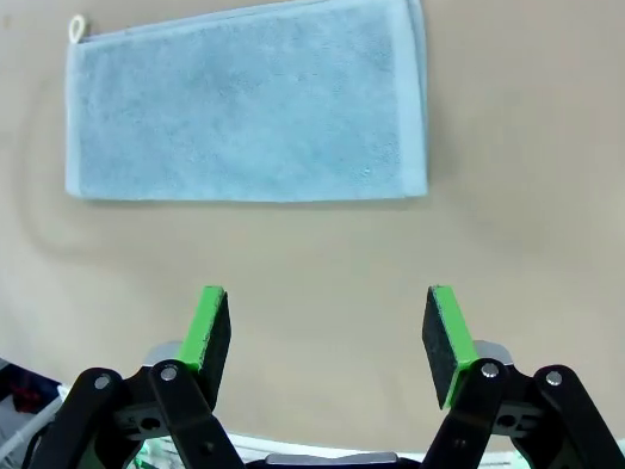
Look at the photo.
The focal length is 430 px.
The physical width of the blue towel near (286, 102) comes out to 17 centimetres.
